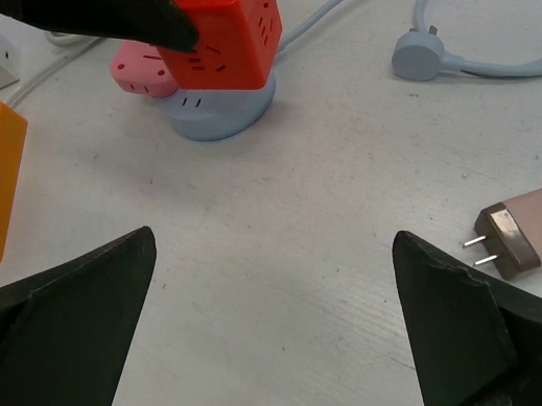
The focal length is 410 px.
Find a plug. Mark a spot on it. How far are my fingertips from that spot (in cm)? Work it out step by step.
Where the fingertips would meet: at (272, 240), depth: about 14.9 cm
Plug: at (532, 231), depth: about 22.3 cm
Ahead = object depth - fingertip depth = 22.3 - 14.9 = 7.4 cm
Right of the fingertips: about 13.9 cm
Down from the fingertips: about 0.3 cm
Total distance = sqrt(ahead^2 + right^2 + down^2) = sqrt(7.4^2 + 13.9^2 + 0.3^2) = 15.7 cm
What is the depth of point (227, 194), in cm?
30.8
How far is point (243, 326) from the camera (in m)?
0.260
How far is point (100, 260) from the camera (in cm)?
11.0
